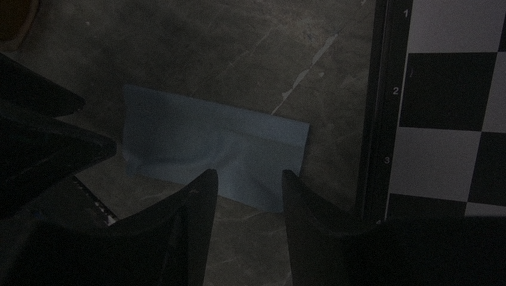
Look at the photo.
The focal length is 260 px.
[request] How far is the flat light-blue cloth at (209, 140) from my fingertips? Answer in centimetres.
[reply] ~4.7 cm.
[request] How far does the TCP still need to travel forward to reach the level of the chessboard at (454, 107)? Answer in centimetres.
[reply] ~0.9 cm.
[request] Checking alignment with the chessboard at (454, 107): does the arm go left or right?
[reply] Right.
